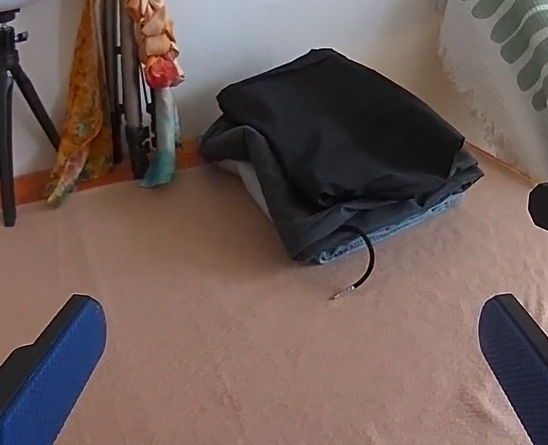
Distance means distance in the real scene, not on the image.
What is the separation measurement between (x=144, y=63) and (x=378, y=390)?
0.38m

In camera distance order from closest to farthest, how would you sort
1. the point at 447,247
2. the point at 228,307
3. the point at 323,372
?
the point at 323,372
the point at 228,307
the point at 447,247

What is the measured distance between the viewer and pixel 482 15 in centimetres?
60.7

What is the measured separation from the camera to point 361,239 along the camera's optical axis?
422 mm

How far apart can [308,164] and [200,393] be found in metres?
0.22

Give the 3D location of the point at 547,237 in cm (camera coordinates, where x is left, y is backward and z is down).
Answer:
(-31.7, -45.1, 2.7)

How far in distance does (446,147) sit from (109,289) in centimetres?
34.1

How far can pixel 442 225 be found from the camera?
47.0 centimetres

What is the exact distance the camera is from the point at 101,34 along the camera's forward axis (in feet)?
1.44

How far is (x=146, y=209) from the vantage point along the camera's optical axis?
18.64 inches

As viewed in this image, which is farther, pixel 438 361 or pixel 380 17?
pixel 380 17

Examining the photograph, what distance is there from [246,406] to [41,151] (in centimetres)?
41.5

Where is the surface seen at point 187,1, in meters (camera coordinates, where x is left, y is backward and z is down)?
(0.113, -0.508, -0.276)

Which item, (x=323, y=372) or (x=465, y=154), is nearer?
(x=323, y=372)

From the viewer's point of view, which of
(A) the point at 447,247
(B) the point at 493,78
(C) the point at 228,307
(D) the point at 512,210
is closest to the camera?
(C) the point at 228,307

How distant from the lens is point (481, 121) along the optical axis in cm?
65.0

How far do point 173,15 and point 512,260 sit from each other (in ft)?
1.62

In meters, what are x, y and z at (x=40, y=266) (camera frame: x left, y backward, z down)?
(0.222, -0.384, 0.048)

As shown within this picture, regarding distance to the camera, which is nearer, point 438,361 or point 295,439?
point 295,439

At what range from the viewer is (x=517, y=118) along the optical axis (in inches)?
23.99

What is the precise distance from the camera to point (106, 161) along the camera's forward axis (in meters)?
0.53

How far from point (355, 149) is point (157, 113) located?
0.22m

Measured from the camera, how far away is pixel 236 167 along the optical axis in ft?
1.70
